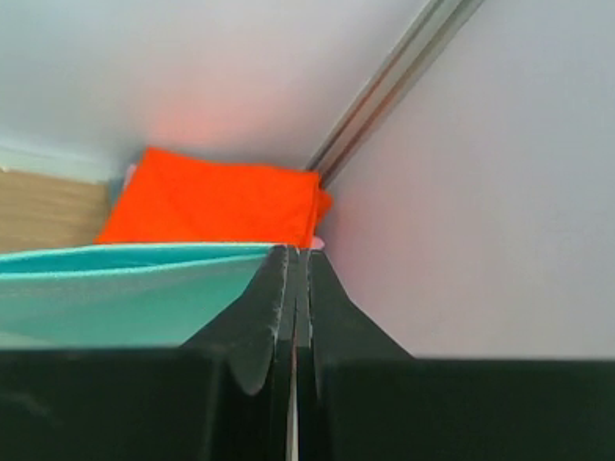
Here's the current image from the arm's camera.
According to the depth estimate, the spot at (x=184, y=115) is 709 mm from the camera.
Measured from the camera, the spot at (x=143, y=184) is 684 mm away.
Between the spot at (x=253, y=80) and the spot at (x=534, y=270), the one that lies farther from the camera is the spot at (x=253, y=80).
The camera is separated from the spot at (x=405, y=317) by 605 mm.
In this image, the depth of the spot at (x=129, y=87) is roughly 662 mm.
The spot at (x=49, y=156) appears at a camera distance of 732 mm.
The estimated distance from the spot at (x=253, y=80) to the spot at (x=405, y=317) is 304 mm.
